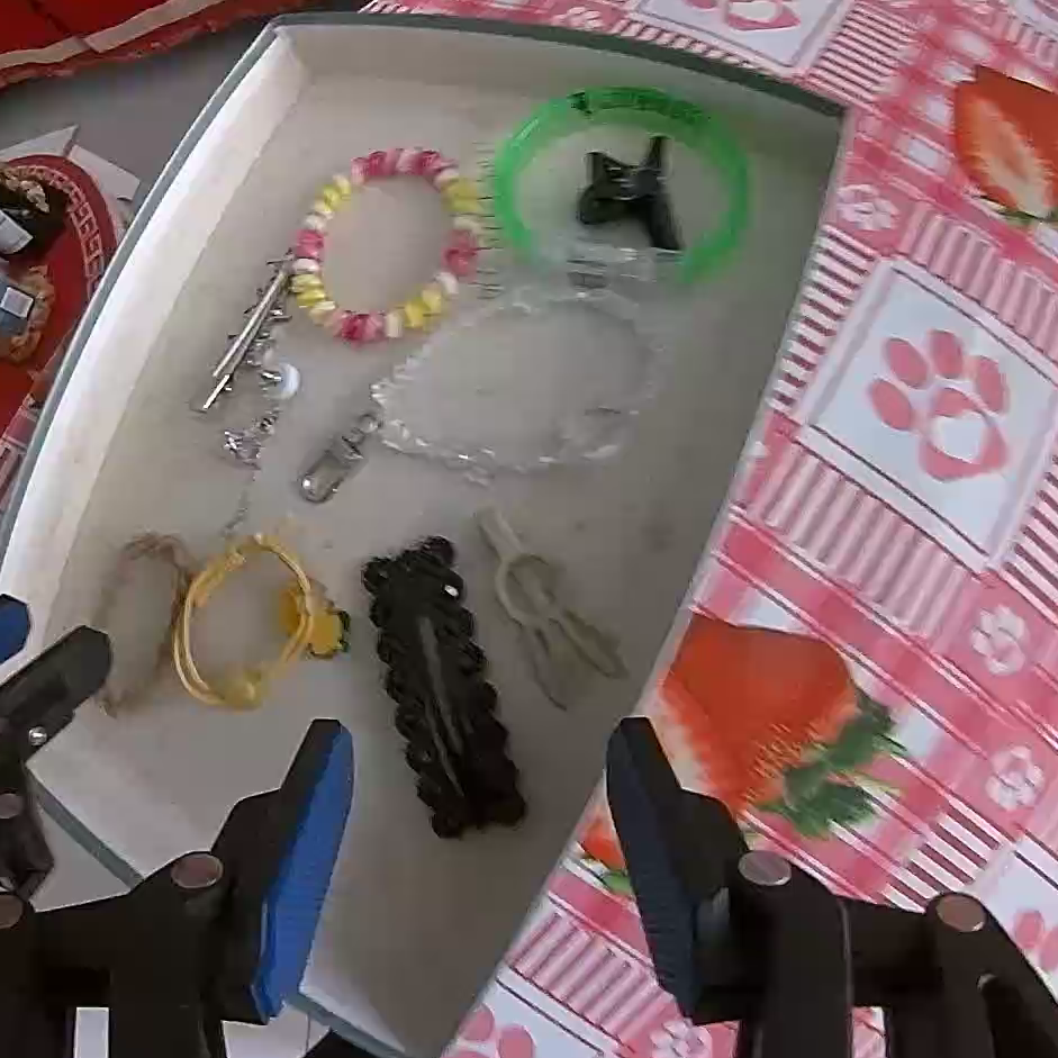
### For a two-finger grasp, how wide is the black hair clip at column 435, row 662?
2.6 centimetres

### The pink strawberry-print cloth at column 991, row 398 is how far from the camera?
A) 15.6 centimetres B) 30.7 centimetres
A)

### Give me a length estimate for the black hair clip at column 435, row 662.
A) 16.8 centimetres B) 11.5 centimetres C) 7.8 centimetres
C)

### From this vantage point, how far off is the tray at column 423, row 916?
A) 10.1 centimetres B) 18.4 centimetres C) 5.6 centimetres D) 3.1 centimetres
B)

